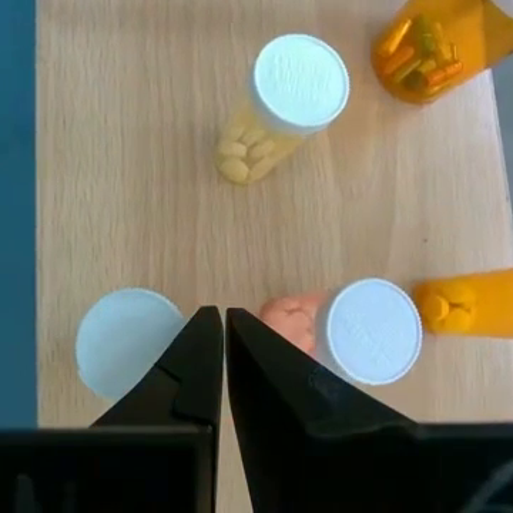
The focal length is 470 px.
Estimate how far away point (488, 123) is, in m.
0.204
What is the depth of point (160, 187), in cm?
17.7
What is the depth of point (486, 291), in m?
0.152
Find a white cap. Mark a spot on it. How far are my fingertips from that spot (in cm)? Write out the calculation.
Where the fingertips would meet: pixel (233, 335), depth ≈ 10.9 cm
White cap: pixel (299, 77), depth ≈ 12.3 cm
Forward = object depth - fingertip depth = 12.3 - 10.9 = 1.4 cm
Right of the fingertips ≈ 1.9 cm
Down from the fingertips ≈ -6.6 cm
Straight-line distance = √(forward² + right² + down²) = √(1.4² + 1.9² + (-6.6)²) = 7.0 cm
